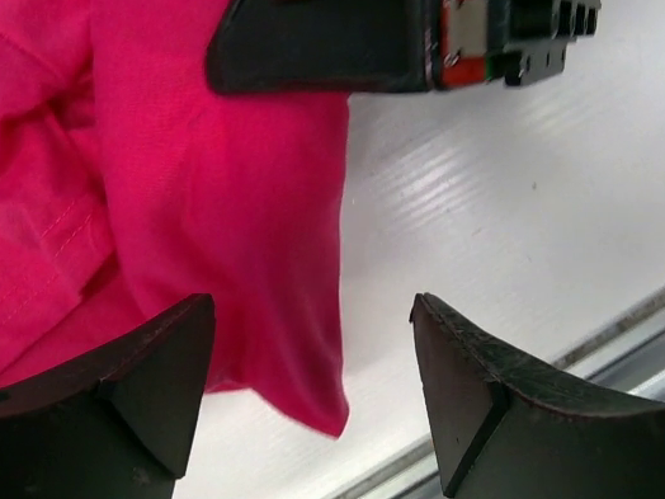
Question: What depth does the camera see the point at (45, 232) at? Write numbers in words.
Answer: seven inches

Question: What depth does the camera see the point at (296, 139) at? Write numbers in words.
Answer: six inches

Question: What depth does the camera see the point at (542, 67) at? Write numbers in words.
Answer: four inches

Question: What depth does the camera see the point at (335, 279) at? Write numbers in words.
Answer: seven inches

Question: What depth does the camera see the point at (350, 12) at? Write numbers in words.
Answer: five inches

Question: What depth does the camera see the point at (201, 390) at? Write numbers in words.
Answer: five inches

